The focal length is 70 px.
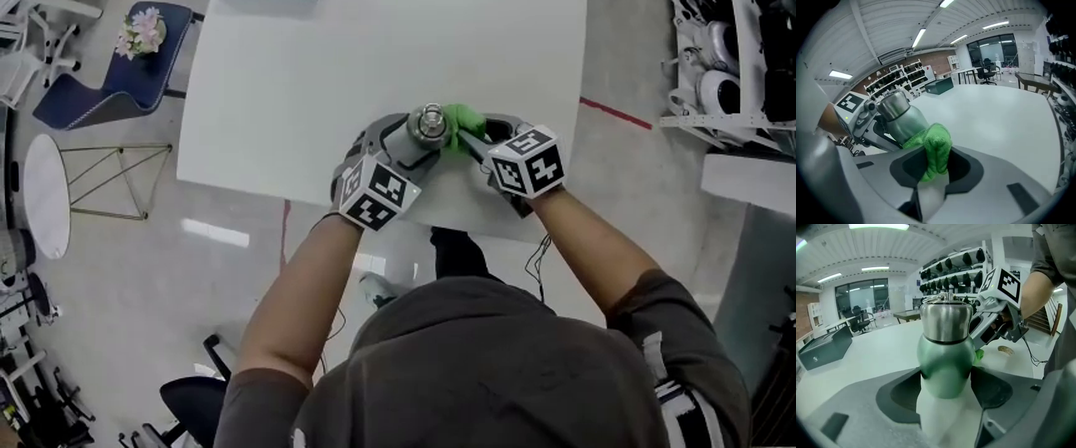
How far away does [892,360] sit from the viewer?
7.28 inches

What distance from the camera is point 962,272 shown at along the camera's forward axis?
3.391 feet

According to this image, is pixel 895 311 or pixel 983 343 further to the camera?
pixel 895 311

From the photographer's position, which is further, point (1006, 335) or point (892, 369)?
point (892, 369)

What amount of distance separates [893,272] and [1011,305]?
20.122 feet

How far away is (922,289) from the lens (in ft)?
6.882

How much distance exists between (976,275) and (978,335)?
1.287 meters

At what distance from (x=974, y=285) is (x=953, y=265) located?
3.152 ft

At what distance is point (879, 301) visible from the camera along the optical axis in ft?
13.002

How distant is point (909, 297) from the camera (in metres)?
4.913

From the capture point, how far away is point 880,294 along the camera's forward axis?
12.688ft

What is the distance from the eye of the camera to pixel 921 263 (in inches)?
105.81

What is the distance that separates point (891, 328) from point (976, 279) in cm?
128.0

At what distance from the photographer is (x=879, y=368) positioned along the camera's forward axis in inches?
6.27

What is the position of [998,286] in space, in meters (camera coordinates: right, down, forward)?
(0.101, -0.082, 0.083)

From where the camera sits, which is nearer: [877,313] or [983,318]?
[983,318]

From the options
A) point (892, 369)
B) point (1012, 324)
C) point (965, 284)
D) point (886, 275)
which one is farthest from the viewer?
point (886, 275)

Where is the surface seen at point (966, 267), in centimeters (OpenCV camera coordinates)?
(59.0, -140.2, 111.2)

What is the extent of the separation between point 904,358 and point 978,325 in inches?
7.75

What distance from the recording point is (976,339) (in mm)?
123

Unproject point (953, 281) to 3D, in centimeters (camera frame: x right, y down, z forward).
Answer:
(31.2, -103.8, 118.9)

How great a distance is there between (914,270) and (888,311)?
9.802 ft

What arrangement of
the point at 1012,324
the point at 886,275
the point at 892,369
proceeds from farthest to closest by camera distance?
the point at 886,275 → the point at 892,369 → the point at 1012,324
